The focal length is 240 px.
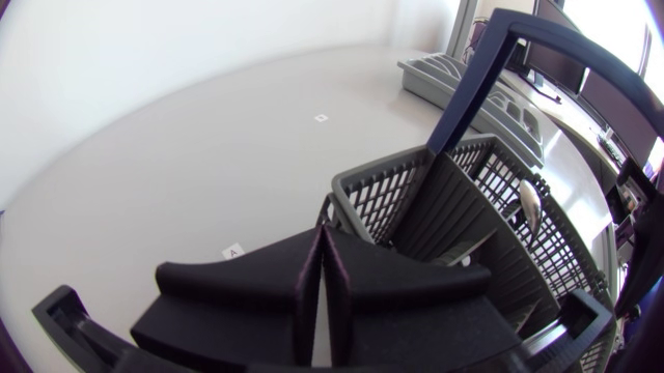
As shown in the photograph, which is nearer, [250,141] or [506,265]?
[506,265]

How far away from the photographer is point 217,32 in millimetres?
396

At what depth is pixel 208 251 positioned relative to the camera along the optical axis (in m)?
0.189

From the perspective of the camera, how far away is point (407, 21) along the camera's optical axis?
81.0 cm

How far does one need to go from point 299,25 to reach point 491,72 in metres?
0.560

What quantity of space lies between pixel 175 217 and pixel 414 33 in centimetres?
113.0

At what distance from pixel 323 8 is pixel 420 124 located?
430mm

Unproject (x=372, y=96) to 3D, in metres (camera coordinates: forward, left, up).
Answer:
(0.419, -0.095, 0.135)

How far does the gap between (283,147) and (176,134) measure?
0.561 feet

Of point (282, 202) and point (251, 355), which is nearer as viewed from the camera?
point (251, 355)

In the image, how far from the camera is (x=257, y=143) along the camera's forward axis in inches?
11.79

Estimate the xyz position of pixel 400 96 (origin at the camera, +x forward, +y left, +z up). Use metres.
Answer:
(0.434, -0.156, 0.144)

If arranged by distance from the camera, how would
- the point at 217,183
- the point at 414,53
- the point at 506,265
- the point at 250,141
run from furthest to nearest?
the point at 414,53, the point at 250,141, the point at 217,183, the point at 506,265

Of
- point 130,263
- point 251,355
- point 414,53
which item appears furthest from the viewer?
point 414,53

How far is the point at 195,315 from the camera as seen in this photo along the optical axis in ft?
0.115

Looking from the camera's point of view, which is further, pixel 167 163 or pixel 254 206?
pixel 167 163

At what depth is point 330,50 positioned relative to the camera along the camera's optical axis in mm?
612

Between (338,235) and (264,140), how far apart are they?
0.244 metres

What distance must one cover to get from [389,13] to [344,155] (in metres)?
0.738

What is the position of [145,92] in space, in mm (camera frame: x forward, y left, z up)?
(356, 354, 153)

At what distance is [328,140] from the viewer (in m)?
0.314

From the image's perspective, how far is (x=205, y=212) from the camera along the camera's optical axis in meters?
0.218

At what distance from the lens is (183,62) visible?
382mm
